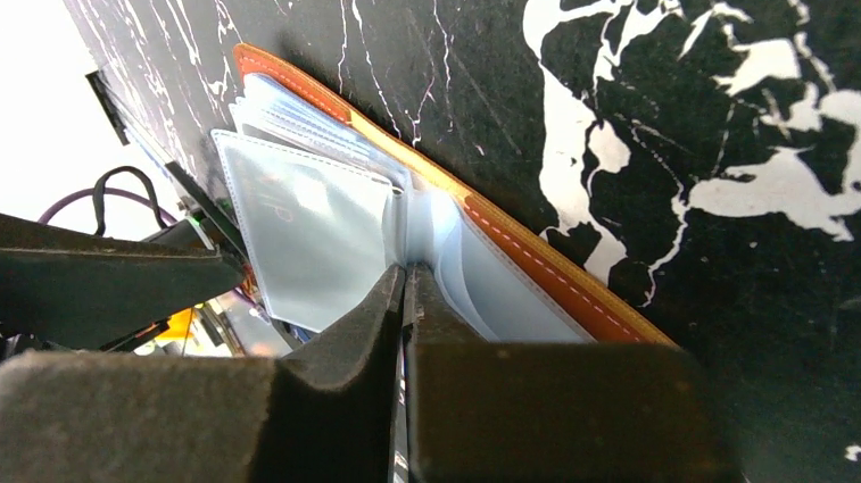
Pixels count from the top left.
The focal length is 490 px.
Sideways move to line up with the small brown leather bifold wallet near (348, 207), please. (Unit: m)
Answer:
0.015 left
